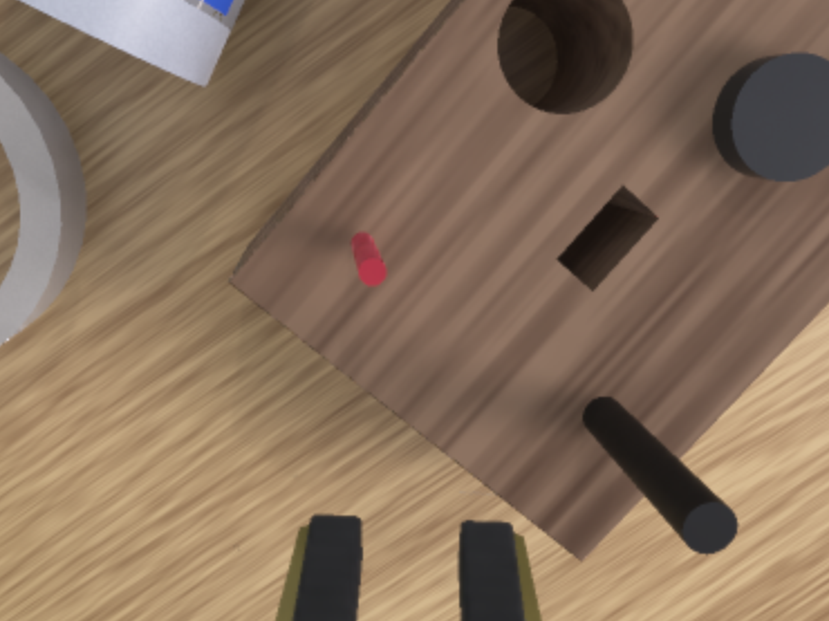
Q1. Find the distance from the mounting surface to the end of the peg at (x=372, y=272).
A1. about 35 millimetres

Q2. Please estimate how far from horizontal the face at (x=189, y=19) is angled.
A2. about 56 deg

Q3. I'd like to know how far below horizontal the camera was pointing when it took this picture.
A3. about 75 deg

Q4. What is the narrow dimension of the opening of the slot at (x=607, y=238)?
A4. about 12 millimetres

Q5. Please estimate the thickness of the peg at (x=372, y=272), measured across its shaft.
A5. about 5 millimetres

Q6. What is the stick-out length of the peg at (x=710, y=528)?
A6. about 55 millimetres

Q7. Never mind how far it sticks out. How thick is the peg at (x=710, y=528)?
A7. about 10 millimetres

